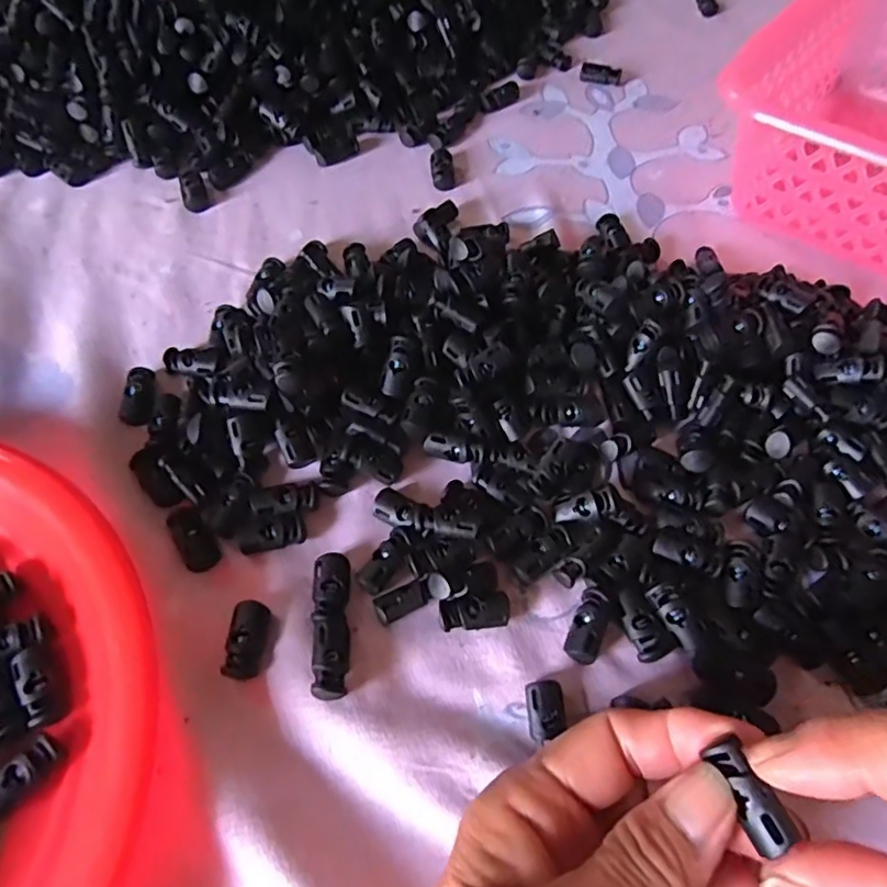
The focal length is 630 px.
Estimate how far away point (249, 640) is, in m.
0.233
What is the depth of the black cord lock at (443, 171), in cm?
38.4
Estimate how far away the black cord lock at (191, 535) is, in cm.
26.1
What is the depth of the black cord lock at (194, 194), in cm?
37.2
